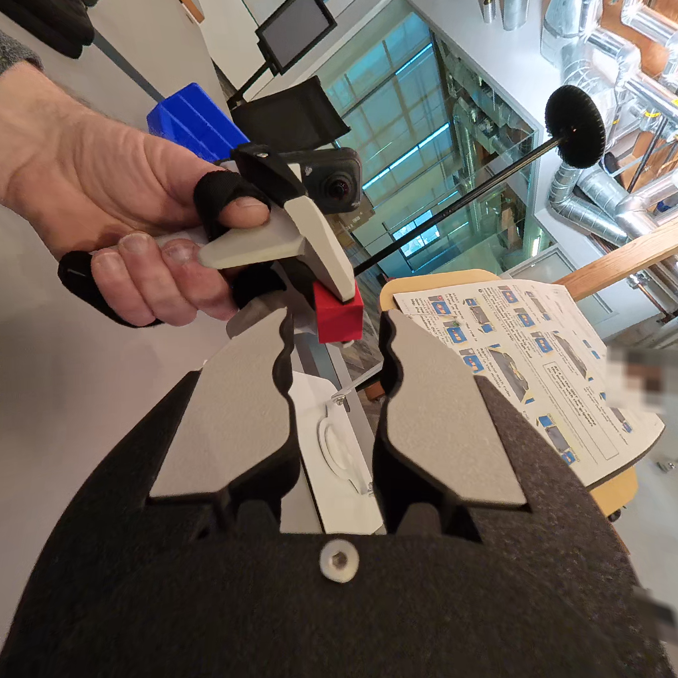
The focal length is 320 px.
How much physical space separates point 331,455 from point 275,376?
350 mm

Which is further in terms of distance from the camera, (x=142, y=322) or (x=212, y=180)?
(x=142, y=322)

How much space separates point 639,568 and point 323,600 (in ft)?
16.181

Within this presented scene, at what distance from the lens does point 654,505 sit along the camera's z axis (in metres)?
3.306

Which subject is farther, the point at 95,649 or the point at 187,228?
the point at 187,228

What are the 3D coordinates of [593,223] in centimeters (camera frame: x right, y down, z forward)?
(246.4, -111.4, 313.2)

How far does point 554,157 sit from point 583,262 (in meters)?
1.143

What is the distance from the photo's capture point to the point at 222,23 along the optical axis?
12.749ft

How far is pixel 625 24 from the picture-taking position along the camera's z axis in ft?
8.191

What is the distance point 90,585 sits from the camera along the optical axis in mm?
49

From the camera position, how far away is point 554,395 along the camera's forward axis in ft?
1.342

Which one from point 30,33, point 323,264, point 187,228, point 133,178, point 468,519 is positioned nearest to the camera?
point 468,519

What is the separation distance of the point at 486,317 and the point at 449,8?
489.6 cm

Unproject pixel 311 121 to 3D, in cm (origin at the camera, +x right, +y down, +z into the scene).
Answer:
(-10.7, -84.5, 125.0)

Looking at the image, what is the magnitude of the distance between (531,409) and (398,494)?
38.7cm

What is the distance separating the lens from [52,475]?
0.565 feet

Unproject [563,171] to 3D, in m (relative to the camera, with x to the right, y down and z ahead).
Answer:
(2.069, -1.548, 2.985)

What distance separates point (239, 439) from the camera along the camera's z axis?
0.072m

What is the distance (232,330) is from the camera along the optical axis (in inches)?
7.08

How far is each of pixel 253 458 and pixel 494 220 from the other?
19.074 ft

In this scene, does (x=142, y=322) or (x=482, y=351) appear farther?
(x=482, y=351)

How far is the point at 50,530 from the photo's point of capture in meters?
0.161

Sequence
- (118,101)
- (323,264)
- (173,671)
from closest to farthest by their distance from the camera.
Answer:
(173,671) < (323,264) < (118,101)
